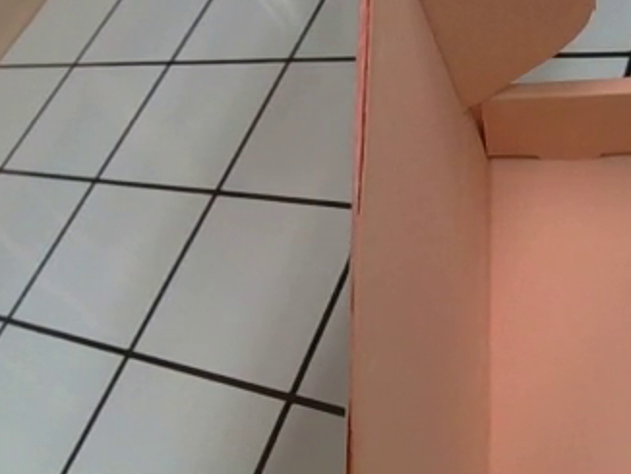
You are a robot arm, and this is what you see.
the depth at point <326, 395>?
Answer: 0.32m.
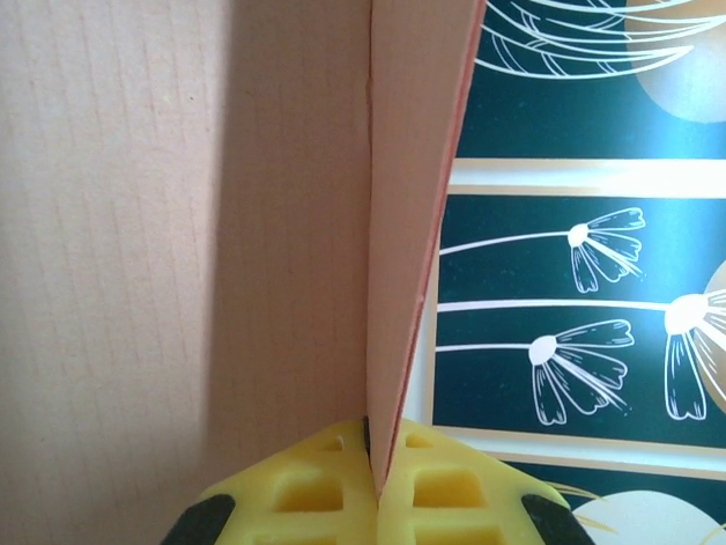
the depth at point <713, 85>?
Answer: 0.50m.
